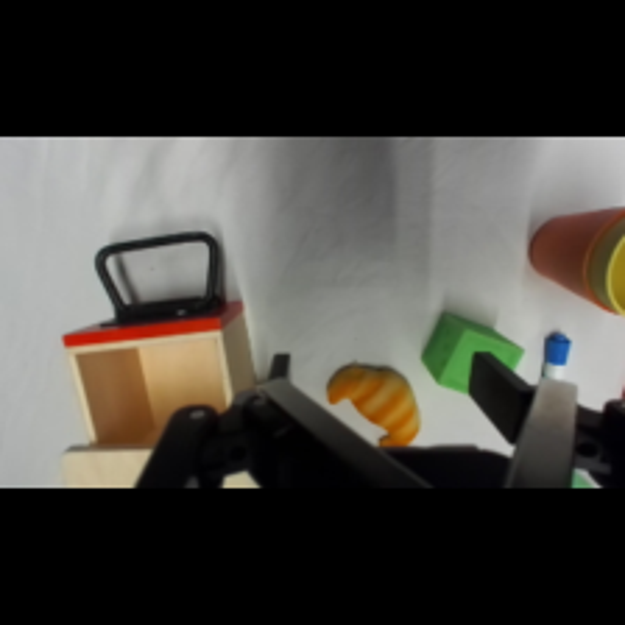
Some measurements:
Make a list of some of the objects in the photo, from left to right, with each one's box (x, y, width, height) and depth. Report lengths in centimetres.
1. wooden drawer box: [64, 301, 190, 184]; 31.7 cm
2. toy croissant: [326, 366, 95, 80]; 33.1 cm
3. green block: [421, 312, 104, 81]; 29.7 cm
4. orange cup: [530, 209, 95, 103]; 27.0 cm
5. blue capped marker: [544, 332, 28, 47]; 33.2 cm

